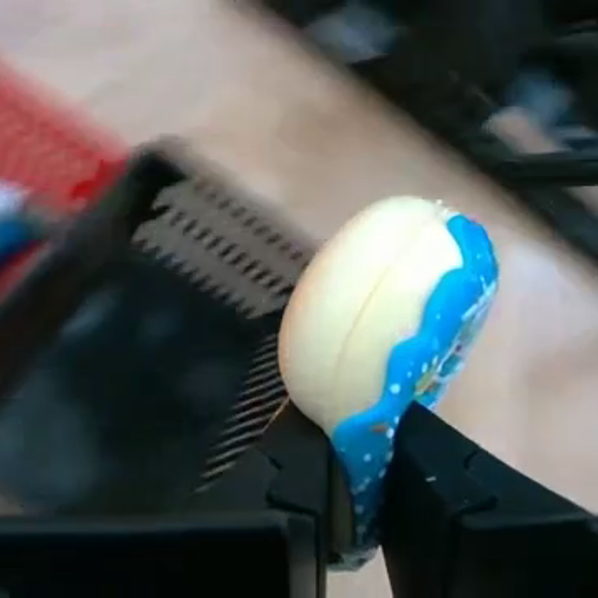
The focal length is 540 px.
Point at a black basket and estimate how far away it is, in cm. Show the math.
Location: (102, 399)
Edge pixels: (15, 496), (270, 214)
Size in pixels = √((270 − 15)² + (496 − 214)²) = 380 px
Actual size ≈ 15.1 cm
Distance from the camera = focal length × actual size / size in pixels = 540 × 15.1 / 380 = 21.5 cm
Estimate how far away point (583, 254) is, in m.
0.507
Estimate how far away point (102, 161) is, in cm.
22.3
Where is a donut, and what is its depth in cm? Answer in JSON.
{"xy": [394, 293], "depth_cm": 8.0}
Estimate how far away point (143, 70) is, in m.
0.343
